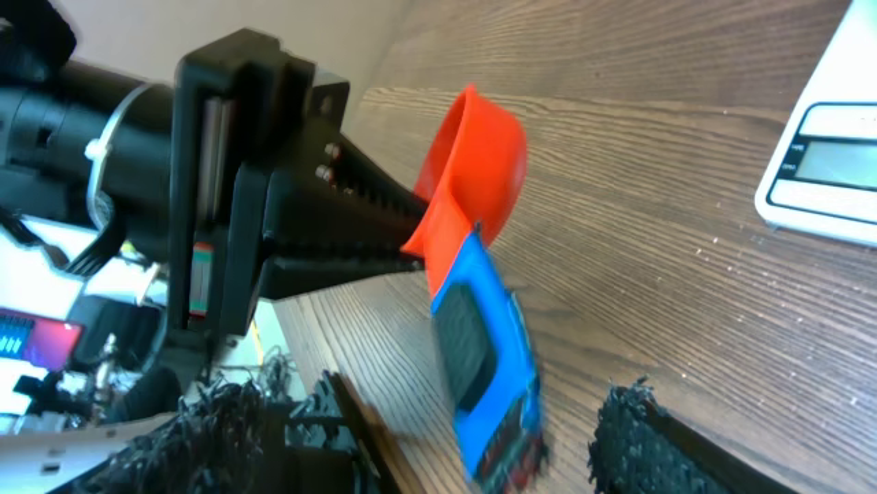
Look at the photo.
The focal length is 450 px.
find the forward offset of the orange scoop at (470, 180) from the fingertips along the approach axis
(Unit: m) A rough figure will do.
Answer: 0.06 m.
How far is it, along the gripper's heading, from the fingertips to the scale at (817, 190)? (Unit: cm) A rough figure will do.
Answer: 14 cm.
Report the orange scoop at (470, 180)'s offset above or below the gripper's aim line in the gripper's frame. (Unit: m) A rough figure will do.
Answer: 0.03 m up.
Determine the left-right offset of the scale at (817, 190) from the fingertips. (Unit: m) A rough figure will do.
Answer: 0.19 m right.
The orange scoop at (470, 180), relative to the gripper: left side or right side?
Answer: Right.
